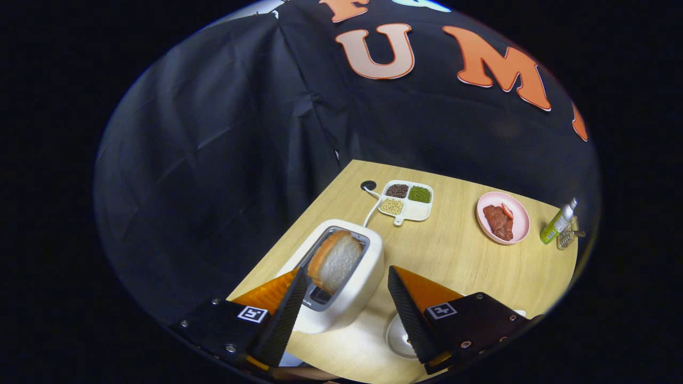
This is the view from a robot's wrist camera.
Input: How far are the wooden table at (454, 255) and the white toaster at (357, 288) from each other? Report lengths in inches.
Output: 11.4 inches
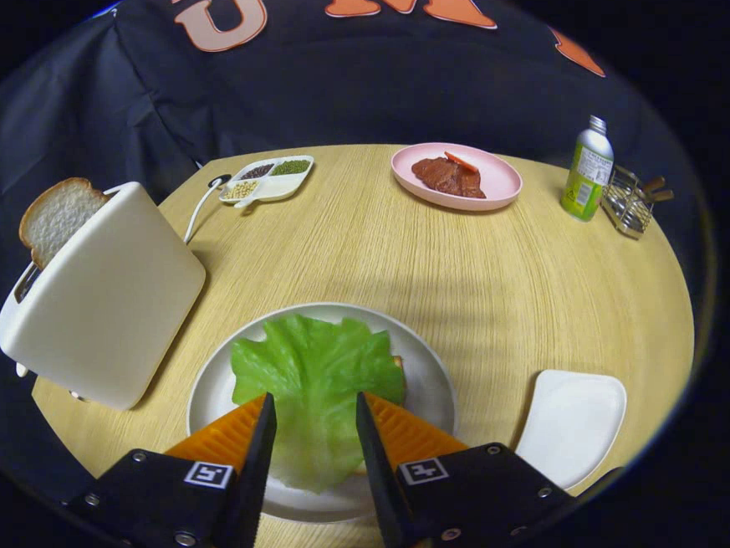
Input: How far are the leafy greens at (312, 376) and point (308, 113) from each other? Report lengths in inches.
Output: 28.8 inches
